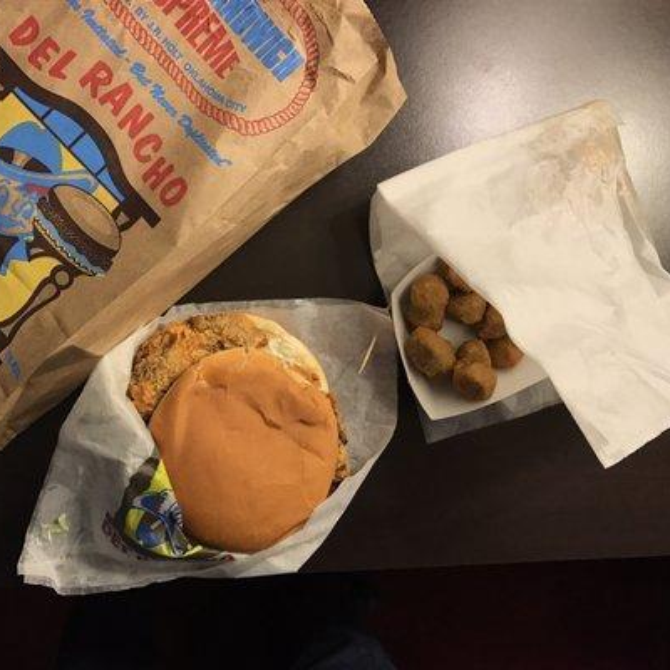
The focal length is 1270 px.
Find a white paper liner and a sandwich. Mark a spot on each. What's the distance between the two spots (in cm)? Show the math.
White paper liner: at (129, 444), depth ≈ 71.4 cm
Sandwich: at (240, 427), depth ≈ 71.0 cm
Gap in the image plane ≈ 6.3 cm
Depth gap = 71.4 − 71.0 = 0.4 cm
Straight-line distance = √(gap in the image plane² + depth gap²) = √(6.3² + 0.4²) = 6.3 cm
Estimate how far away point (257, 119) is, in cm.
72.1
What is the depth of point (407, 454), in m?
0.778
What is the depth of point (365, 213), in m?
0.771
